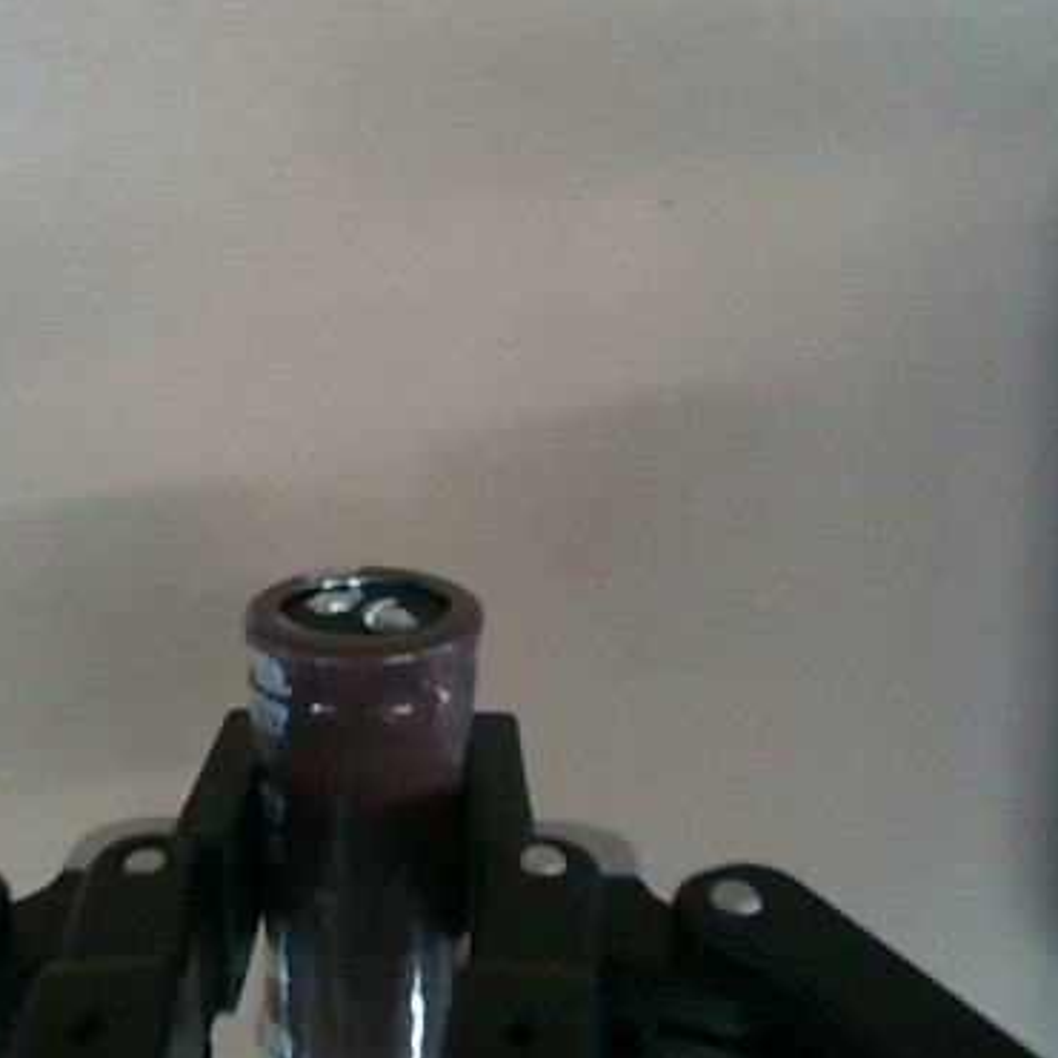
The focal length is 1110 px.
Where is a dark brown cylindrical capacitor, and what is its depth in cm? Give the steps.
Pixel: (361, 653)
Edges: (264, 819), (458, 819)
Size in pixels = 458 - 264 = 194 px
Real size ≈ 2.3 cm
Distance = focal length * real size / size in pixels = 1110 * 2.3 / 194 = 13.2 cm
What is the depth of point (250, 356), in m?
0.224
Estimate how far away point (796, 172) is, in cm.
21.8
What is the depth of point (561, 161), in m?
0.216
